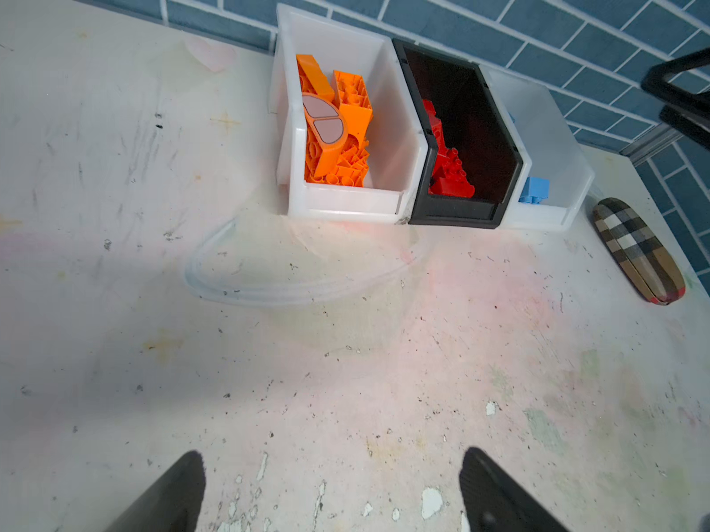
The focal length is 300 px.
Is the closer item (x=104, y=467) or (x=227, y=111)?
(x=104, y=467)

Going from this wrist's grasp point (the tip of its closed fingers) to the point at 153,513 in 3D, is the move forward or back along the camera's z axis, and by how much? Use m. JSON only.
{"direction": "back", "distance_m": 0.030}

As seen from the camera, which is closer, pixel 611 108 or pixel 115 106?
pixel 115 106

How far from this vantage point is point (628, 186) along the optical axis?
23.87 inches

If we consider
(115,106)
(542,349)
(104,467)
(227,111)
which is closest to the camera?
(104,467)

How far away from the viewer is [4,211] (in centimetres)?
19.2

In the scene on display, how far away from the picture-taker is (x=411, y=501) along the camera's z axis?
22.0cm

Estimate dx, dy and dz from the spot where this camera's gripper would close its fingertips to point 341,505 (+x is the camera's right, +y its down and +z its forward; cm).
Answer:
(-0.2, 10.2, 10.9)

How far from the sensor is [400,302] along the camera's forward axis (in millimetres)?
294

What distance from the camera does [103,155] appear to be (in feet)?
0.78

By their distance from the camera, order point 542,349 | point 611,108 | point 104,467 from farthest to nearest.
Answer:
point 611,108 > point 542,349 > point 104,467

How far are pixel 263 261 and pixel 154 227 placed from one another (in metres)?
0.09

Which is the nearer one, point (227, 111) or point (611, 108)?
point (227, 111)

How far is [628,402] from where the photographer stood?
1.193ft

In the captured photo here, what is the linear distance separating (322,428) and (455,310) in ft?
0.58

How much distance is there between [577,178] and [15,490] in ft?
1.82

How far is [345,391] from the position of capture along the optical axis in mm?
235

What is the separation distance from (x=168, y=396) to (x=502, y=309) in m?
0.33

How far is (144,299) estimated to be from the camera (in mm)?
205

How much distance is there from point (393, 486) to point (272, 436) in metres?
0.10

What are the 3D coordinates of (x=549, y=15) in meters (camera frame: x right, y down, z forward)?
(0.254, -0.308, 0.436)

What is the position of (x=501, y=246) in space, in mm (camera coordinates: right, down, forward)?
(181, -21, 390)

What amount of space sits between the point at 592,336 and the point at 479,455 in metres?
0.40

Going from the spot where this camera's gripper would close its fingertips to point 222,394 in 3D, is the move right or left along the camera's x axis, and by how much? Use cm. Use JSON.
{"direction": "left", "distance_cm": 8.7}

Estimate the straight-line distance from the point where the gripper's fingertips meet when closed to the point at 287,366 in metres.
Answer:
0.14

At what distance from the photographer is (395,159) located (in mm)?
305

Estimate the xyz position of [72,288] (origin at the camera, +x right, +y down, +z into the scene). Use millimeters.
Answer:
(-194, 14, 189)
